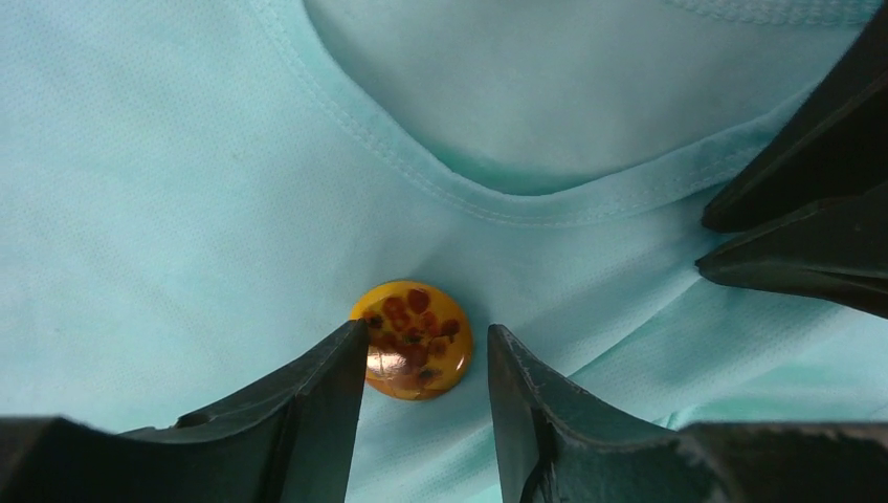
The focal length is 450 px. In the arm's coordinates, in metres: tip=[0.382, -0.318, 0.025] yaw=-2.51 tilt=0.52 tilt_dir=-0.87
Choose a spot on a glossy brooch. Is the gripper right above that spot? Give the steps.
Glossy brooch: at (411, 339)
Where the gripper would land: (427, 327)
Offset right in the image: about -0.005 m
Offset up in the image: about -0.004 m
Image right, in the arm's axes = (cos(yaw), sin(yaw)) = (cos(-2.51), sin(-2.51)) = (-0.807, -0.590)
Image up, in the arm's axes = (-sin(yaw), cos(yaw)) = (0.590, -0.807)
Move = offset right * image right + offset up * image up = -0.005 * (-0.807, -0.590) + (-0.004) * (0.590, -0.807) = (0.002, 0.006) m
Goal = tip + move = (0.382, -0.318) + (0.002, 0.006) = (0.384, -0.312) m
Distance to move = sqrt(0.002^2 + 0.006^2) = 0.006 m
Lined up (within 0.02 m)? 0.006 < 0.02, so yes
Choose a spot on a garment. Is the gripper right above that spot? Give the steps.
Garment: at (157, 157)
Where the gripper would land: (427, 327)
Offset right in the image: about -0.081 m
Offset up in the image: about 0.054 m
Image right, in the arm's axes = (cos(yaw), sin(yaw)) = (cos(-2.51), sin(-2.51)) = (-0.807, -0.590)
Image up, in the arm's axes = (-sin(yaw), cos(yaw)) = (0.590, -0.807)
Move = offset right * image right + offset up * image up = -0.081 * (-0.807, -0.590) + 0.054 * (0.590, -0.807) = (0.097, 0.004) m
Goal = tip + move = (0.382, -0.318) + (0.097, 0.004) = (0.479, -0.314) m
Distance to move = sqrt(0.097^2 + 0.004^2) = 0.097 m
Lined up (within 0.02 m)? 0.097 >= 0.02, so no
